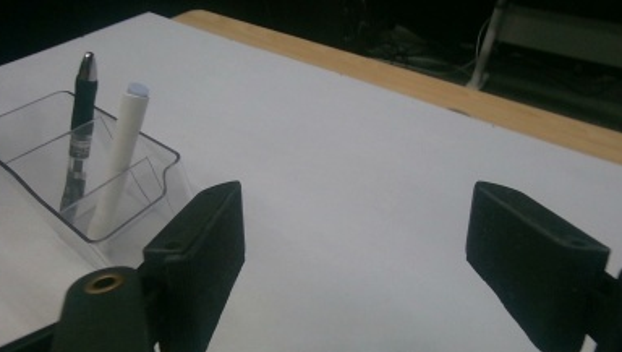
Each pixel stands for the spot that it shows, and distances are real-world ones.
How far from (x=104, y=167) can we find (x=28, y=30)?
81.2 centimetres

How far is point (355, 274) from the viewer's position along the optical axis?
25.4 cm

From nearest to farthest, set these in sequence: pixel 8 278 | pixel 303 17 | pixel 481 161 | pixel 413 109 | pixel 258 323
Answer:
pixel 258 323 → pixel 8 278 → pixel 481 161 → pixel 413 109 → pixel 303 17

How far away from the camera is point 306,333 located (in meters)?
0.224

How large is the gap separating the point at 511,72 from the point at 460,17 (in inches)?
16.29

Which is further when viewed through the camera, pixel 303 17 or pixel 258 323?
pixel 303 17

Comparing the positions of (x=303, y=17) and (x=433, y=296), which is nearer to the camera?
(x=433, y=296)

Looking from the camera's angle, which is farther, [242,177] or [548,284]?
[242,177]

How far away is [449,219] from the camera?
0.944 feet

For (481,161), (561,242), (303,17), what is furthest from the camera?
(303,17)

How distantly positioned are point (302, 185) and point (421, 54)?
201.8 cm

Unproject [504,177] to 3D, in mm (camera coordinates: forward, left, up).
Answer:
(323, -181, -2)

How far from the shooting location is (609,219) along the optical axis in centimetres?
28.4

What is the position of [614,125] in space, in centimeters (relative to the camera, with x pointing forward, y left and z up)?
(149.6, -132.5, 21.9)

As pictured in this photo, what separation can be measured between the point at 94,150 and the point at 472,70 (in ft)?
6.528

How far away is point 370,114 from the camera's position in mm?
401

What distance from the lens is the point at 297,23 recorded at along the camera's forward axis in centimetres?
163.4

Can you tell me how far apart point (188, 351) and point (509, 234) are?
7.3 cm

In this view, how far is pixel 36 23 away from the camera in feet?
2.697

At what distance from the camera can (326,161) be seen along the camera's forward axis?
1.129 ft

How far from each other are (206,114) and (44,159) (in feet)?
0.638

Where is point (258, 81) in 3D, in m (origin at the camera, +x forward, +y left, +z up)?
(0.456, 0.067, 0.121)

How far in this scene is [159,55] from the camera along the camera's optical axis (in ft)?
1.690
